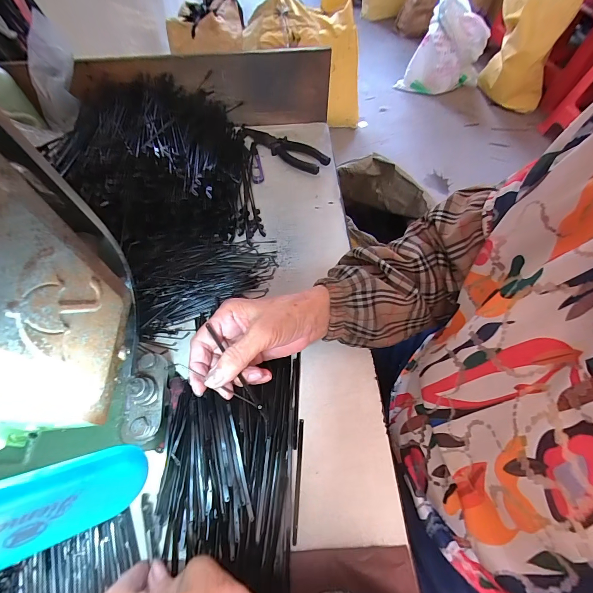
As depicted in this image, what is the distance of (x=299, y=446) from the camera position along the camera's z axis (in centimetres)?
29.6

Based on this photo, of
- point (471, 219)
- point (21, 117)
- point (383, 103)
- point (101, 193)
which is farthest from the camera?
point (383, 103)

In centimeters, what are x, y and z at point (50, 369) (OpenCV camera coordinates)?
(-10.9, 3.2, 13.4)

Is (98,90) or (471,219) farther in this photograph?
(98,90)

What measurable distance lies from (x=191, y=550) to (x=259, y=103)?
625 millimetres

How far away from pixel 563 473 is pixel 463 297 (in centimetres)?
16.6

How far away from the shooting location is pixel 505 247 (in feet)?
0.823

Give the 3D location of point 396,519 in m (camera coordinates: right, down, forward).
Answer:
(0.087, 0.195, 0.265)

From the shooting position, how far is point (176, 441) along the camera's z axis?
28.8cm

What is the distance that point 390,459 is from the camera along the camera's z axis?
0.947ft

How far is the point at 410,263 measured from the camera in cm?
31.5

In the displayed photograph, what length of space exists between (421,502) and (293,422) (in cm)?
18.0

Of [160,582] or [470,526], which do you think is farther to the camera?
[470,526]

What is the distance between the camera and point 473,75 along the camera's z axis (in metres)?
2.136

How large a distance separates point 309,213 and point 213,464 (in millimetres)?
345

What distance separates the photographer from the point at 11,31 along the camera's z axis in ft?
1.712

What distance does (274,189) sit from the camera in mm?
482

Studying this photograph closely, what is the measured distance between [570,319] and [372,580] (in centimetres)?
25.1

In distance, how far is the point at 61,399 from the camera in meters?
0.145

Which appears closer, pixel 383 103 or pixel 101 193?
pixel 101 193

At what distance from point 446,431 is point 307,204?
344 mm

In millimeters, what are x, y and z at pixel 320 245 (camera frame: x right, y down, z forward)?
(34, -71, 426)

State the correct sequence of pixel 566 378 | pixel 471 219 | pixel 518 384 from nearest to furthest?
pixel 566 378, pixel 518 384, pixel 471 219
